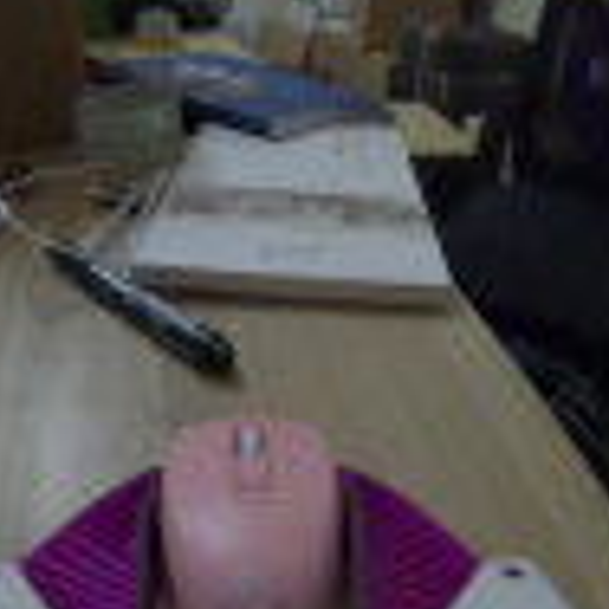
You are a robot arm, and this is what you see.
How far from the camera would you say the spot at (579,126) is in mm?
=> 1044
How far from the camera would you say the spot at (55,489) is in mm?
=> 200
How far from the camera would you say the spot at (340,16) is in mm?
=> 2829
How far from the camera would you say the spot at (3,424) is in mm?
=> 223
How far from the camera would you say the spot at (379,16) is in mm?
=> 1877
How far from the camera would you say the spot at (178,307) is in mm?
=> 274
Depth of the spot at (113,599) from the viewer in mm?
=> 92
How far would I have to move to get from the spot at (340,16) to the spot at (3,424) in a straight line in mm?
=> 3093
